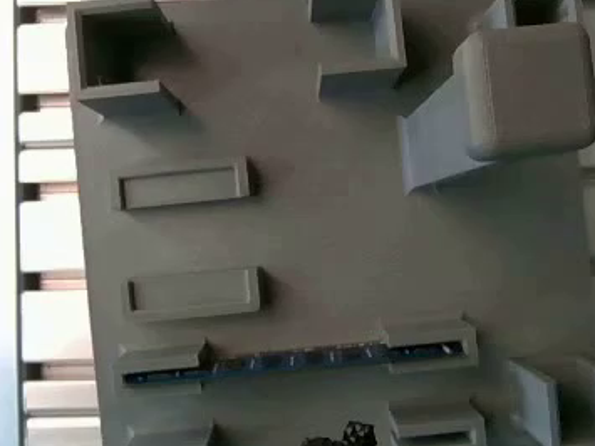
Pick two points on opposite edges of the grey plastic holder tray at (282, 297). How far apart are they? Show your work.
Actual size ≈ 21.4 cm
Edges: (86, 249), (580, 203)
Size in pixels = √((580 − 86)² + (249 − 203)²) = 496 px
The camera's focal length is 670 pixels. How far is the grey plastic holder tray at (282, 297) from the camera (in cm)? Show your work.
Depth = focal length × actual size ÷ size in pixels = 670 × 21.4 ÷ 496 = 28.9 cm
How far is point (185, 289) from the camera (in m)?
0.276
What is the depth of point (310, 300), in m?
0.285
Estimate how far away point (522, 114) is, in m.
0.148
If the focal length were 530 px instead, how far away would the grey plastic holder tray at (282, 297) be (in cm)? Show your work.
Depth = focal length × actual size ÷ size in pixels = 530 × 21.4 ÷ 496 = 22.9 cm
